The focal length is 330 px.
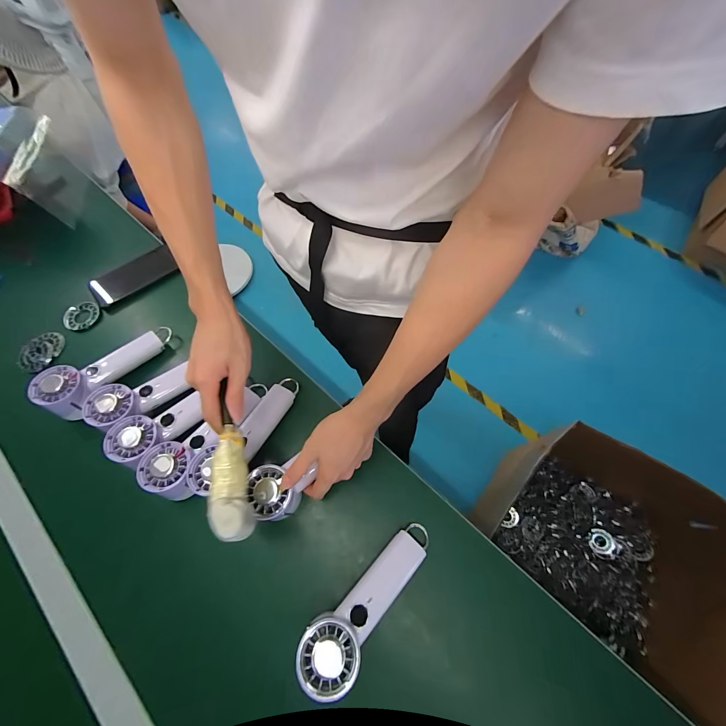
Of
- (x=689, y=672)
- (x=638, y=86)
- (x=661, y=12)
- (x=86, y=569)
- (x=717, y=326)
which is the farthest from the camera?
(x=717, y=326)

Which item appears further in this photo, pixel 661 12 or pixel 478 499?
pixel 478 499

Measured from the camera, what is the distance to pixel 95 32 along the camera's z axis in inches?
9.92

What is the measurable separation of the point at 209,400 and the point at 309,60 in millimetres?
317

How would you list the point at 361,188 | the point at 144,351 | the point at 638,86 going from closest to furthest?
the point at 638,86
the point at 361,188
the point at 144,351

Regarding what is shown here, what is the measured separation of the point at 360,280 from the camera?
0.388 meters

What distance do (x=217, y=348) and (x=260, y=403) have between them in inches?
5.77

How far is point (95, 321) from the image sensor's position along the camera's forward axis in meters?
0.592

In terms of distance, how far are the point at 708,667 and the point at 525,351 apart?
5.502ft

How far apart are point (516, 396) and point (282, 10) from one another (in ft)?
7.146

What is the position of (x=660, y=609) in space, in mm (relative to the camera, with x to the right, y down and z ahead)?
(699, 579, 768)

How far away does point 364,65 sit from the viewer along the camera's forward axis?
7.17 inches

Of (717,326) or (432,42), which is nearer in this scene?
(432,42)

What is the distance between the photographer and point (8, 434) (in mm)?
513

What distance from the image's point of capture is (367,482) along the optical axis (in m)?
0.465

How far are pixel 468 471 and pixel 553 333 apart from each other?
135.9 centimetres

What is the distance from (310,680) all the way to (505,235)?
0.448m

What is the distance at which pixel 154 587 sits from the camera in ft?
1.448

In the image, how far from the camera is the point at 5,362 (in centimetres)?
58.0

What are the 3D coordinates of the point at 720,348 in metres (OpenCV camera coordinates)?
(1.774, -0.072, 1.621)

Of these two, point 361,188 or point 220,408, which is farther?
point 220,408

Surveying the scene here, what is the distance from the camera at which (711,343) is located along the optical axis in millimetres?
1649

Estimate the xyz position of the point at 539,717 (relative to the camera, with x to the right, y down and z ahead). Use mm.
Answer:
(366, 733, 676)
